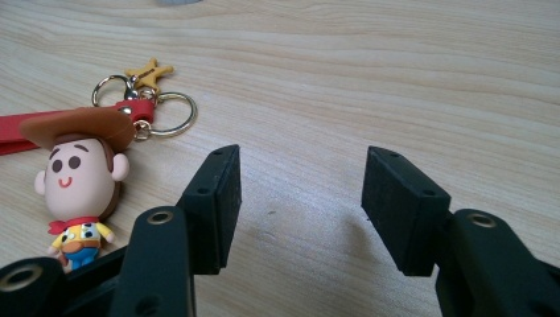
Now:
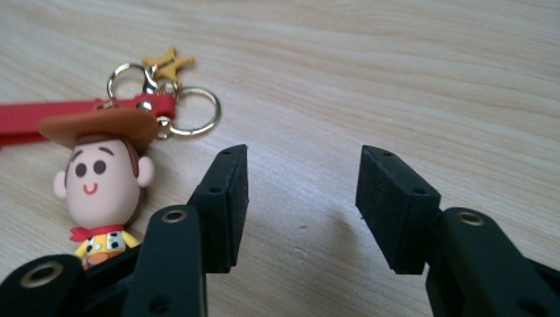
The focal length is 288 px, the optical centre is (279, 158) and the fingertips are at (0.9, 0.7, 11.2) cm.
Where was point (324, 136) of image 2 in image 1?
[294, 129]
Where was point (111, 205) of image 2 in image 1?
[85, 197]
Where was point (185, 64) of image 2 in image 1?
[164, 72]
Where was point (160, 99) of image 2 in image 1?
[139, 104]
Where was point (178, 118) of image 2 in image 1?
[157, 121]
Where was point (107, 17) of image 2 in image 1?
[96, 38]
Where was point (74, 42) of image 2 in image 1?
[65, 62]
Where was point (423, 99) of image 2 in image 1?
[391, 89]
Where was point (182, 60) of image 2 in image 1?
[162, 69]
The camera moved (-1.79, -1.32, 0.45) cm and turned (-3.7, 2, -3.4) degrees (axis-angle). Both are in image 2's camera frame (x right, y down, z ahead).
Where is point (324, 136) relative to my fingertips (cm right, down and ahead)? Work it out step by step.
Same point in image 1: (294, 129)
Lens distortion: small
Corrected for the turn = (294, 129) rotated by (3.7, -2, 3.4) degrees = (286, 111)
Shift in x = 286 - 324 = -38 px
Pixels from centre = 286 - 279 = 7 px
Depth = (focal length × move right - pixels from centre × move ahead) / shift = (288 × (-1.79) - 7 × 0.45) / (-38) = (-515.52 - 3.15) / (-38) = -518.67 / (-38) = 13.6 cm
Right of the camera = (x - centre x) × depth / focal length = (324 - 279) × 13.6 / 288 = 2.1 cm
Down from the camera = (y - centre y) × depth / focal length = (136 - 158) × 13.6 / 288 = -1.0 cm
Offset = (right, down, depth) - fingertips = (2.1, -1.0, 13.6) - (0.9, 0.7, 11.2) = (1.2, -1.7, 2.4) cm
Between the fingers? no
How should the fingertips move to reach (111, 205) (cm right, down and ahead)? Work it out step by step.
Same point in image 1: (85, 197)
Lens distortion: small
Corrected for the turn = (85, 197) rotated by (3.7, -2, 3.4) degrees = (70, 167)
Shift in x = 70 - 111 = -41 px
Pixels from centre = 70 - 279 = -209 px
Depth = (focal length × move right - pixels from centre × move ahead) / shift = (288 × (-1.79) - (-209) × 0.45) / (-41) = (-515.52 - (-94.05)) / (-41) = -421.47 / (-41) = 10.3 cm
Right of the camera = (x - centre x) × depth / focal length = (111 - 279) × 10.3 / 288 = -6.0 cm
Down from the camera = (y - centre y) × depth / focal length = (205 - 158) × 10.3 / 288 = 1.7 cm
Offset = (right, down, depth) - fingertips = (-6.0, 1.7, 10.3) - (0.9, 0.7, 11.2) = (-6.9, 1.0, -0.9) cm
Between the fingers? no
